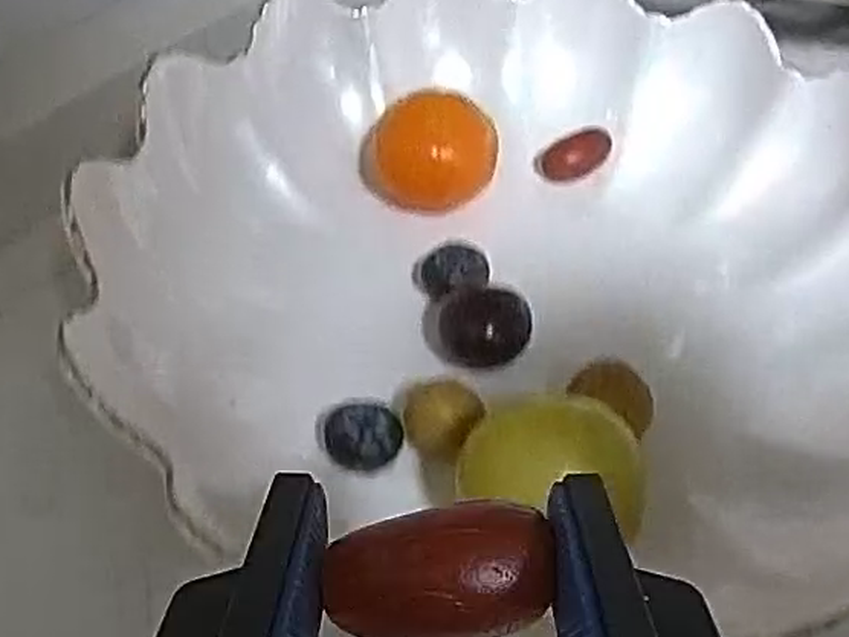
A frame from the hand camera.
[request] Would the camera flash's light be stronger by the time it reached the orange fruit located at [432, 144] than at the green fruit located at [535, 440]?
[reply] No.
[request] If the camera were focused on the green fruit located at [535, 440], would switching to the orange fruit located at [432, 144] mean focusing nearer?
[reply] No.
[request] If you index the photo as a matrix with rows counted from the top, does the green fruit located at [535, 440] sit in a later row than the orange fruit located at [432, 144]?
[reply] Yes.
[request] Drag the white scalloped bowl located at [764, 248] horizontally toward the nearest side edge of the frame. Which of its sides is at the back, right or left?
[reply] Left.
